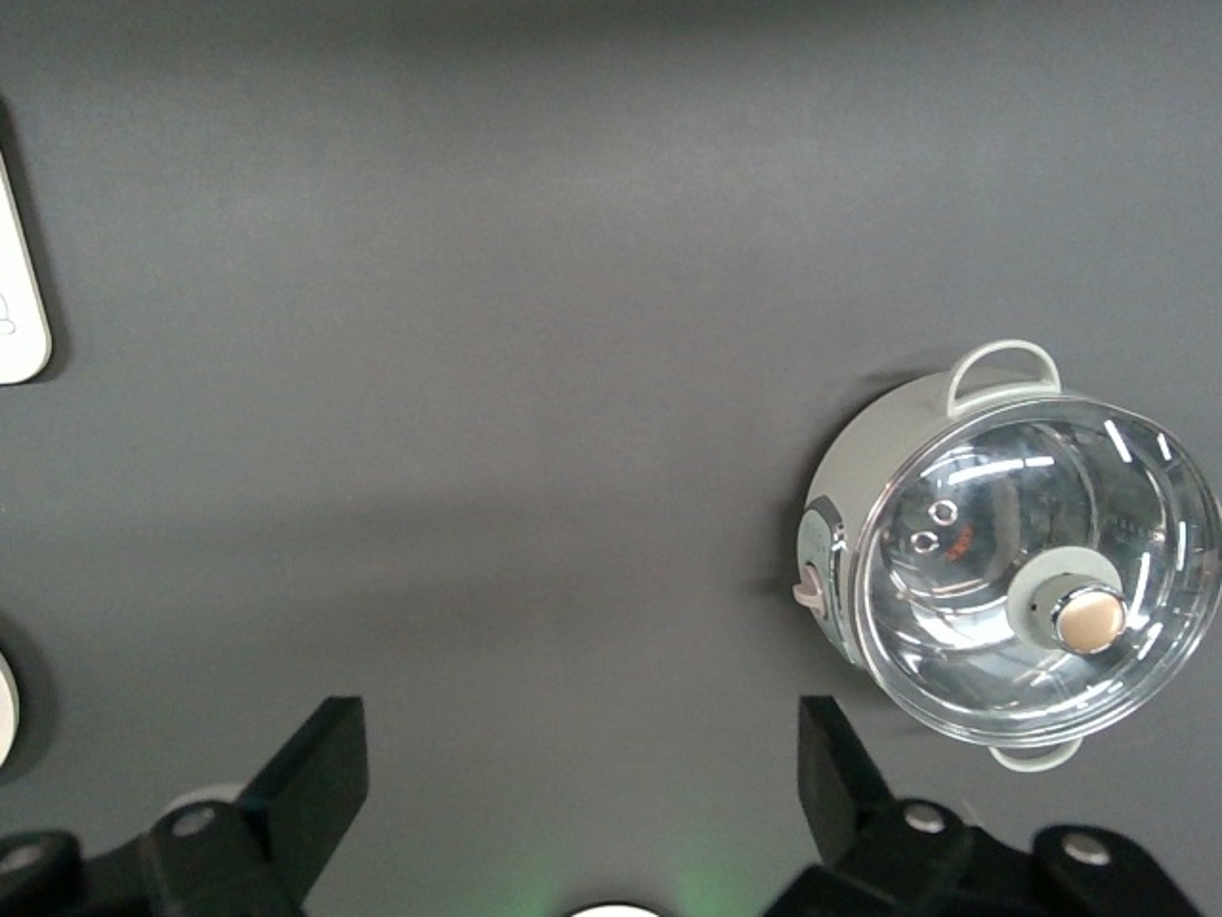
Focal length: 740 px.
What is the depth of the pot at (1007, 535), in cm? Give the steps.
Physical size ~ 27.9 cm
Edge pixels: (836, 438), (1179, 667)
Apparent size = sqrt((1179 - 836)**2 + (667 - 438)**2) = 412 px
Depth = focal length * physical size / apparent size = 740 * 27.9 / 412 = 50.1 cm
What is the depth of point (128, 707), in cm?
63.7
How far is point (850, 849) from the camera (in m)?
0.107
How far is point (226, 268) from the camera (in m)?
0.550
